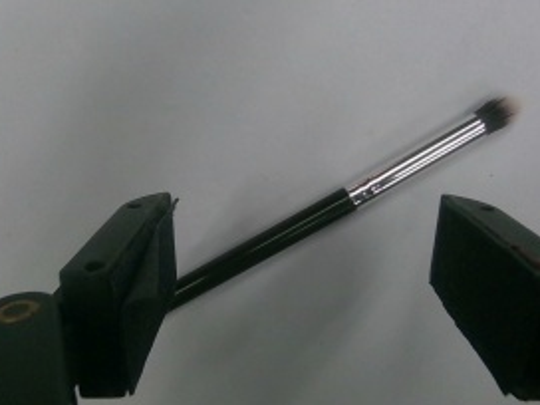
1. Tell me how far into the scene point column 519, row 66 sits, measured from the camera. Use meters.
0.122m
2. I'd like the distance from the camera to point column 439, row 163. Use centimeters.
12.6cm
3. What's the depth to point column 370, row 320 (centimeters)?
13.3cm
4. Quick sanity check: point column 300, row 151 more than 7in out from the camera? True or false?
false
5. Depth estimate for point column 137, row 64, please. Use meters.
0.123m
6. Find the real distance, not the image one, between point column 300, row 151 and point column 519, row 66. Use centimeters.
6.6cm
